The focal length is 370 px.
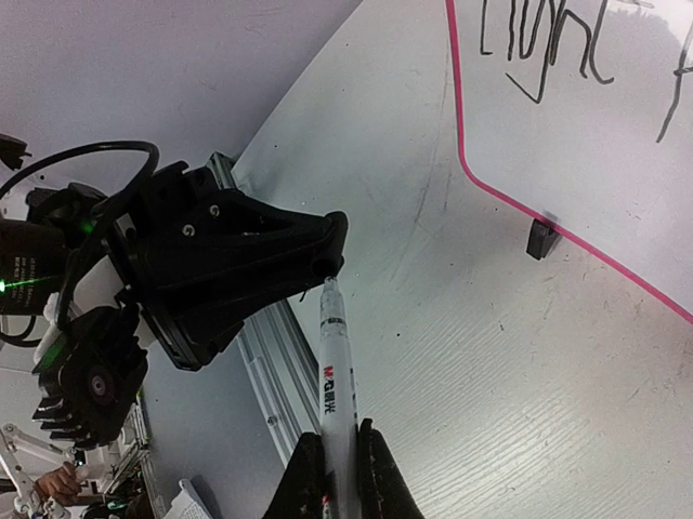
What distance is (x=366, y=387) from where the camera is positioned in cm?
35.7

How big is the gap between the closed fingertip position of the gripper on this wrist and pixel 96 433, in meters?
0.085

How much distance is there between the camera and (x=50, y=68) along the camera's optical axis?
1.315ft

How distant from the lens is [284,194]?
0.522 meters

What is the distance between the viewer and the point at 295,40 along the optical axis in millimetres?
543

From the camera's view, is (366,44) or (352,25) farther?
(352,25)

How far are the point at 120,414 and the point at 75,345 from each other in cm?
3.1

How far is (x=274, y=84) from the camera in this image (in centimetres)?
59.0

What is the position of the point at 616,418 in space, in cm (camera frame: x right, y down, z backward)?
(20.0, 11.5, -20.0)

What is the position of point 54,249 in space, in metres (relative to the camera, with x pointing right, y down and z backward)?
(-0.166, -0.006, -0.174)

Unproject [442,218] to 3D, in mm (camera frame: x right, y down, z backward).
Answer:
(97, -39, -342)

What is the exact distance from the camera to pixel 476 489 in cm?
25.6

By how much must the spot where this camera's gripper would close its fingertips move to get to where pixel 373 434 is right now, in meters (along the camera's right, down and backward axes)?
(0.006, -0.007, 0.007)

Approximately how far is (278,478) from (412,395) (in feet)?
0.717

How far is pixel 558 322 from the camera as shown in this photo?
0.820 feet

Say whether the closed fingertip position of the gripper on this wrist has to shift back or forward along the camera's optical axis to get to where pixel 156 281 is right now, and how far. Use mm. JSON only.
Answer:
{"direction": "forward", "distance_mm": 57}

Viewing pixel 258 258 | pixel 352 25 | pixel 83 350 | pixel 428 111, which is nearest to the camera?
pixel 83 350

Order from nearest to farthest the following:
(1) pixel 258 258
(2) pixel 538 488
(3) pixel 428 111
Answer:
(1) pixel 258 258
(2) pixel 538 488
(3) pixel 428 111

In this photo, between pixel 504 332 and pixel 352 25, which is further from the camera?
pixel 352 25

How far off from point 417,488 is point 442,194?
0.914 feet

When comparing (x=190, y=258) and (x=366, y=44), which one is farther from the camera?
(x=366, y=44)

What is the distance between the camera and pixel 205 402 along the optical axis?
543 mm

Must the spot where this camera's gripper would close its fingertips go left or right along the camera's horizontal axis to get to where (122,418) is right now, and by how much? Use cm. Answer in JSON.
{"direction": "left", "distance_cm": 8.3}

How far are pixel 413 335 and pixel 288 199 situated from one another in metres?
0.272

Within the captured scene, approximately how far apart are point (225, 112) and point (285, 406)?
1.582 feet

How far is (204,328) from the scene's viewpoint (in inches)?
6.42

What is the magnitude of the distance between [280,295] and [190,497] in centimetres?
53.5
